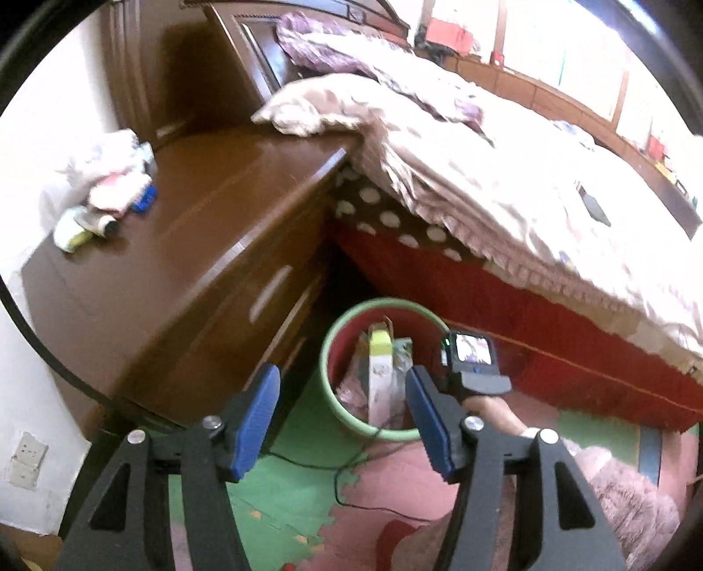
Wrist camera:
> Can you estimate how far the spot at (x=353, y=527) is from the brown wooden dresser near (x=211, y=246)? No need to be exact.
24 inches
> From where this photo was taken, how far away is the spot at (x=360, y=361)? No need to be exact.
21 inches
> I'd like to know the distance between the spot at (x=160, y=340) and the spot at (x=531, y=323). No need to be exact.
23 inches
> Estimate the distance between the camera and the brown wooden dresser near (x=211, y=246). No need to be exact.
7 inches
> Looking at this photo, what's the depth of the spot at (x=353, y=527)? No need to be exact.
17 inches
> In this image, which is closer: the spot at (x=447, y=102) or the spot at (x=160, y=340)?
The spot at (x=160, y=340)
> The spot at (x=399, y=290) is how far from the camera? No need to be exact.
21 inches
